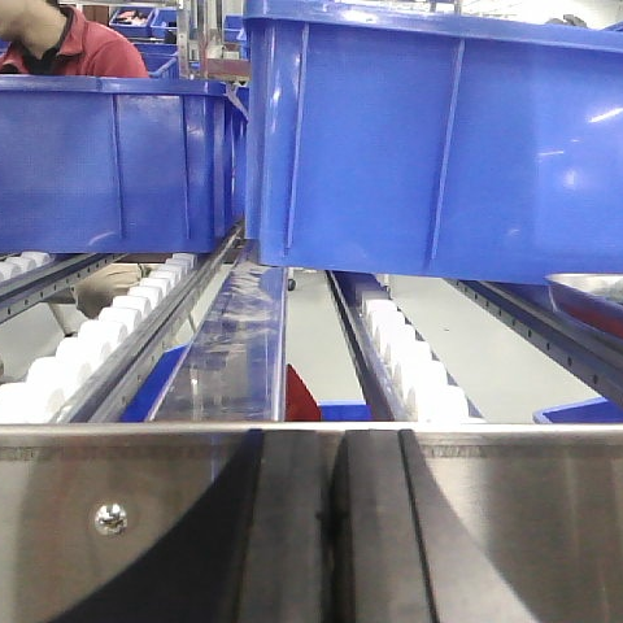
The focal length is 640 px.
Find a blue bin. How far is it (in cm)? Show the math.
Location: (68, 162)
Edge pixels: (75, 77), (75, 251)
Apparent span = 251 − 77 = 174 px
Actual span ≈ 17.4 cm
Distance from the camera = focal length × actual span ÷ apparent span = 640 × 17.4 ÷ 174 = 64.0 cm
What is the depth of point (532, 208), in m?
0.448
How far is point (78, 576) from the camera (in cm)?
14.6
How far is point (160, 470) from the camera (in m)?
0.151
